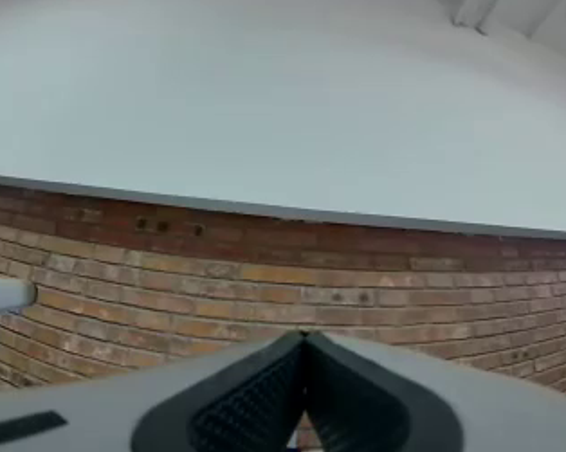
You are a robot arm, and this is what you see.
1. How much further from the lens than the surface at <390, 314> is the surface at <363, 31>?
269 mm.
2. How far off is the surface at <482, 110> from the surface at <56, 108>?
1752 mm.
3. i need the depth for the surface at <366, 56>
1001 mm.
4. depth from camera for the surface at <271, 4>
1093 mm.
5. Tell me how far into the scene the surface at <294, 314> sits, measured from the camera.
788 mm.
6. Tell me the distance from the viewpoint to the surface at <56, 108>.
818 mm.
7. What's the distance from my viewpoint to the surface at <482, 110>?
956 mm.
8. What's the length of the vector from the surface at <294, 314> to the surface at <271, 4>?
1386 mm.
